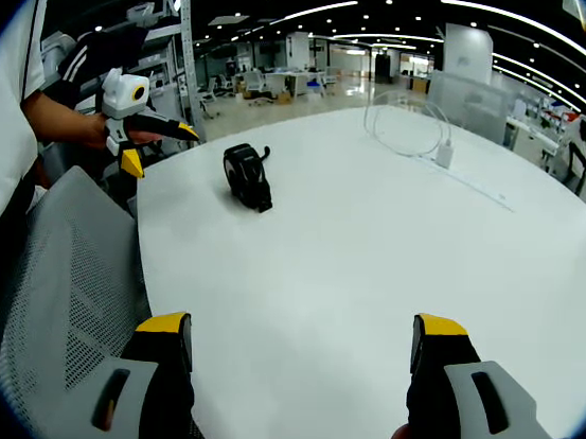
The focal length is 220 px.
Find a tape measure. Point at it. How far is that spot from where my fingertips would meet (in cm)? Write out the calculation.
Where the fingertips would meet: pixel (310, 307), depth ≈ 12.5 cm
Tape measure: pixel (248, 175), depth ≈ 31.7 cm
Ahead = object depth − fingertip depth = 31.7 − 12.5 = 19.2 cm
Right of the fingertips ≈ -8.4 cm
Down from the fingertips ≈ -10.5 cm
Distance = √(ahead² + right² + down²) = √(19.2² + (-8.4)² + (-10.5)²) = 23.4 cm
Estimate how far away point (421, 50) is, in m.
4.301
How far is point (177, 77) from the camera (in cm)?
104.0
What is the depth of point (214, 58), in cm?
451.9
